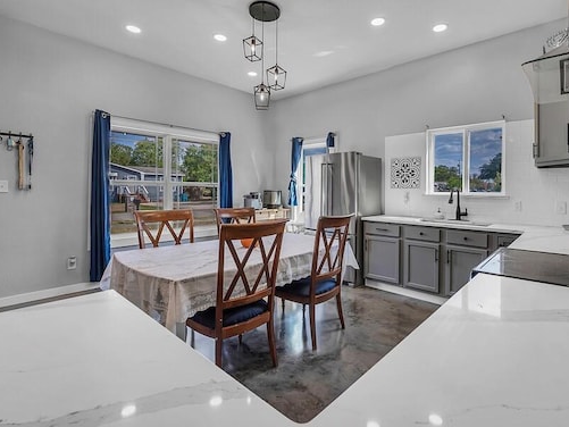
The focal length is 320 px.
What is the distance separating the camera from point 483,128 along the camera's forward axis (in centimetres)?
360

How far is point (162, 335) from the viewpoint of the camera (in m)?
0.78

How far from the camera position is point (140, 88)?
4550 mm

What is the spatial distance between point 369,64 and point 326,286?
325 centimetres

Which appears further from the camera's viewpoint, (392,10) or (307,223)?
(307,223)

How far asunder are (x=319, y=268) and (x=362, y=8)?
8.33 feet

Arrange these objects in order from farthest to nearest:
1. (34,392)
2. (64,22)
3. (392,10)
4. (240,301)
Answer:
(64,22), (392,10), (240,301), (34,392)

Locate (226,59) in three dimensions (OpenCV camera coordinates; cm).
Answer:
(-76, -206, 441)

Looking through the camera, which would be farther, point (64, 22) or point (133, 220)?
point (133, 220)

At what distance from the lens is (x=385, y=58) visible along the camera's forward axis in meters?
4.14

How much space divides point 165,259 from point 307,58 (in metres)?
3.27

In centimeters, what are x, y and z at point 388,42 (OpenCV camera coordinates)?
(124, -202, 371)

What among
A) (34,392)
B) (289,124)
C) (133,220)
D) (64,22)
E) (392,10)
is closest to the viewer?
(34,392)

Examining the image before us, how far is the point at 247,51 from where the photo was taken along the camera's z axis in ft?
13.6

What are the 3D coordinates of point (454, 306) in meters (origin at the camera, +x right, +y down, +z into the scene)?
(0.50, 0.27, 0.91)

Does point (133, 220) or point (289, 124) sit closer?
point (133, 220)

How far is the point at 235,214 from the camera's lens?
3.79 metres

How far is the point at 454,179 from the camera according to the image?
387cm

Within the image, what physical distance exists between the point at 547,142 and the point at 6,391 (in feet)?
11.7

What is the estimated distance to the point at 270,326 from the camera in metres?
2.25

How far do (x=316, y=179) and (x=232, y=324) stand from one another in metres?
2.97

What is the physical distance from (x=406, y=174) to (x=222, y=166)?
290 centimetres

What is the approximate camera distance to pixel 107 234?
4176 millimetres
